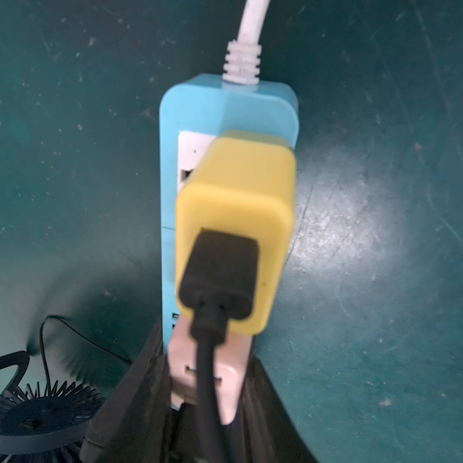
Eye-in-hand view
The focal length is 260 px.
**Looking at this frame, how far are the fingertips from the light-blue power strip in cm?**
8.8

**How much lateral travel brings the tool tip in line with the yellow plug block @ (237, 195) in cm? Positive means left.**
-0.9

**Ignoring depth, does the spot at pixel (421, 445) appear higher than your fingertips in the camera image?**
no

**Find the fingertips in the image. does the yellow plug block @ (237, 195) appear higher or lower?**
higher

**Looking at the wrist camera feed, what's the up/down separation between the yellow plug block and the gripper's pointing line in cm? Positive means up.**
6.7

